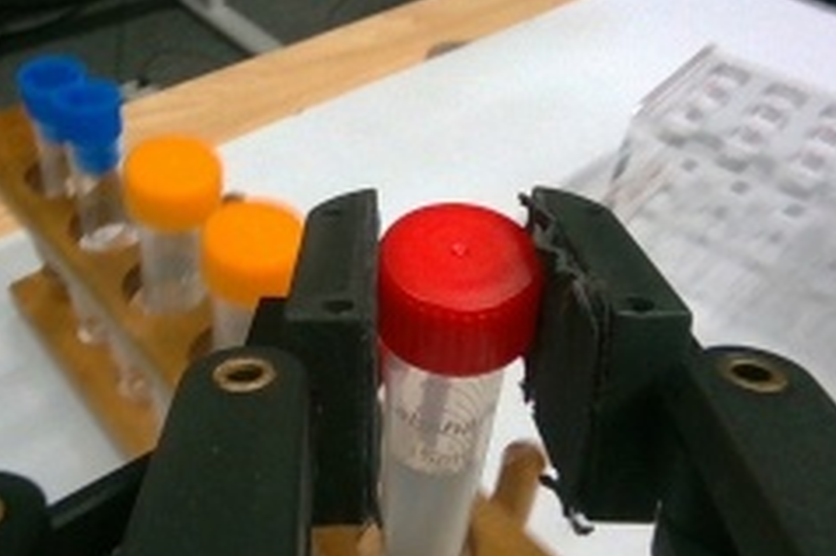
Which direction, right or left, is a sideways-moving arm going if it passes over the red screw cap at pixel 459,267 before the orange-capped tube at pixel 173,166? left
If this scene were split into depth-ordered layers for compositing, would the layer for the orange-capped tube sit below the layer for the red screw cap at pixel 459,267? yes
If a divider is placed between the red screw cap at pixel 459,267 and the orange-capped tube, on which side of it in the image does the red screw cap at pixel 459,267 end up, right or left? right
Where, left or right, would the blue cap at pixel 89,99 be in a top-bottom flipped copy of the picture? left
